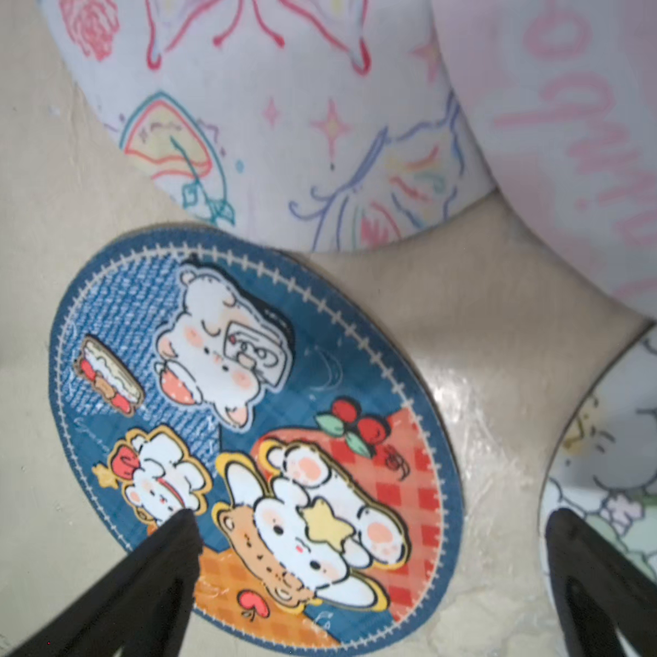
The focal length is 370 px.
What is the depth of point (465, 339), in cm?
10.5
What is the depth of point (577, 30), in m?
0.08
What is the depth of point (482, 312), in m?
0.10
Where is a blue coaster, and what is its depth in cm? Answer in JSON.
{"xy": [239, 404], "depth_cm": 13.7}
